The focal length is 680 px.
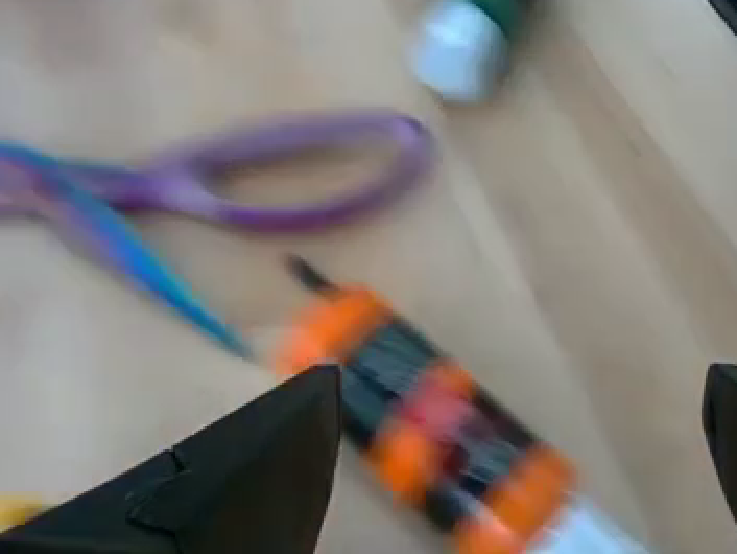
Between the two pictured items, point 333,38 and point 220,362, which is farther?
point 333,38

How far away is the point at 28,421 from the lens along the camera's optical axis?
19.2 centimetres

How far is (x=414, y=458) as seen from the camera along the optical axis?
15.5cm

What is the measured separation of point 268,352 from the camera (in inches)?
7.90

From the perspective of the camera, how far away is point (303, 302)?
0.685ft

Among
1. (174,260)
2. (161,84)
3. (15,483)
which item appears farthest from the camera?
(161,84)

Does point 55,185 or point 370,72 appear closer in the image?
point 55,185

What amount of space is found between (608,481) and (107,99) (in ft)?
0.68

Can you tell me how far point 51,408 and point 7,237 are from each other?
60mm

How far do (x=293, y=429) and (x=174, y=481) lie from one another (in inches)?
0.72

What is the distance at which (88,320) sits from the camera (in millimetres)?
207

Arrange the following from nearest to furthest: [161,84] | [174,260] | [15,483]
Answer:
1. [15,483]
2. [174,260]
3. [161,84]

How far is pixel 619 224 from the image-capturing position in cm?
22.2

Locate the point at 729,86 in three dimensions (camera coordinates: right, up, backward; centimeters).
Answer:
(14.6, 7.7, -25.5)

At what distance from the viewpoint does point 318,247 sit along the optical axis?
0.22 metres

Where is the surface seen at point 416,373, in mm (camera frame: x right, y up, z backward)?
(12, -23, -162)

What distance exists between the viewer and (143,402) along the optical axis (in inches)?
7.64

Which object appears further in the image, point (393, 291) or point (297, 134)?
point (297, 134)

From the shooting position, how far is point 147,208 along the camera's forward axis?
8.77 inches

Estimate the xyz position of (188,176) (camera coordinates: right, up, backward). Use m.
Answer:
(-0.056, 0.032, -0.223)

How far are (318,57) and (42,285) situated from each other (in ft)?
0.41

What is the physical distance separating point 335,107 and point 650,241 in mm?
121

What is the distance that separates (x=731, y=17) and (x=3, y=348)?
300mm
